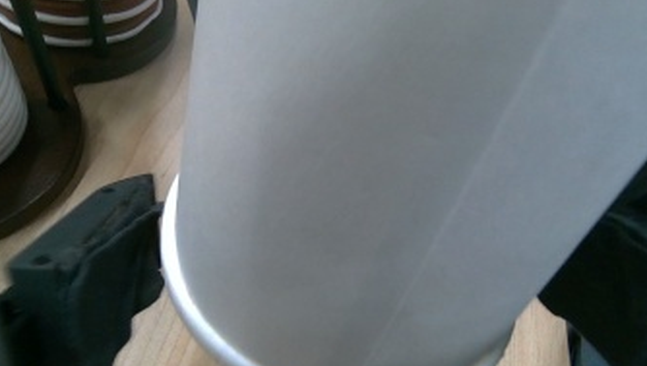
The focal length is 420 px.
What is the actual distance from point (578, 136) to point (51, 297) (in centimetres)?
7.3

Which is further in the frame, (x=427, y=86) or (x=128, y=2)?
(x=128, y=2)

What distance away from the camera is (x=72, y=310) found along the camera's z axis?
61mm

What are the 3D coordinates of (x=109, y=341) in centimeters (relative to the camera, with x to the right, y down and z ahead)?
(-3.8, 2.8, 7.1)

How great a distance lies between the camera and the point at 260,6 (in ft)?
0.156

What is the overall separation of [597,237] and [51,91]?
20.1cm

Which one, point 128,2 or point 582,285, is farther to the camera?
point 128,2

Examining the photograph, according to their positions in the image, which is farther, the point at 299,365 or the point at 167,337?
the point at 167,337

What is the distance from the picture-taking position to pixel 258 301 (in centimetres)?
6.4

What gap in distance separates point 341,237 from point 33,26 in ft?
0.518

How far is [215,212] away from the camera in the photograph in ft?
0.207

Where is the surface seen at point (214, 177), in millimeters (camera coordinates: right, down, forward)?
(-16, -1, 61)

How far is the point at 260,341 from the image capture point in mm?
67

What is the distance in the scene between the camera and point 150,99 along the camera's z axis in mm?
217

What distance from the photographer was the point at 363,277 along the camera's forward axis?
0.189ft

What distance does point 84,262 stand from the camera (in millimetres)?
64

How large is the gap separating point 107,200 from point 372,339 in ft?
0.184

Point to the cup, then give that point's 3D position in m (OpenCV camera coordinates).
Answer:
(370, 181), at (0.006, 0.000, 0.051)
